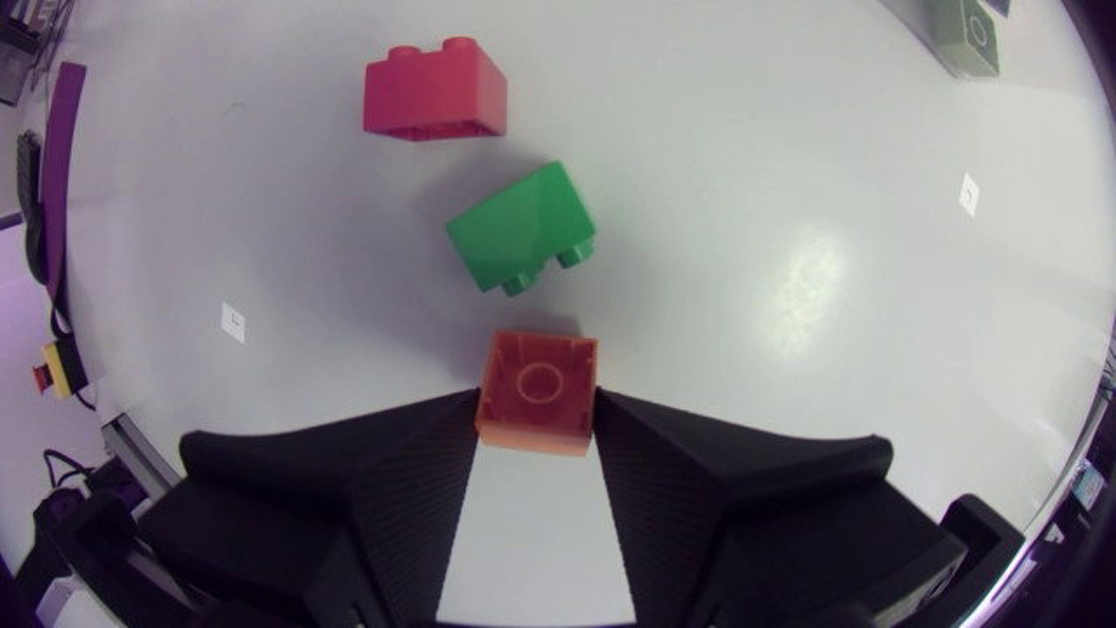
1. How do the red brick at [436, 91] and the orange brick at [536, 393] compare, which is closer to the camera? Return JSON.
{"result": "red brick"}
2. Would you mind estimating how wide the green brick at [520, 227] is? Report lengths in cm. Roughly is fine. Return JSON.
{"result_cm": 2}
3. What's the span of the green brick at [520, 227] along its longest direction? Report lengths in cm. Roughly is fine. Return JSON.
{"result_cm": 3}
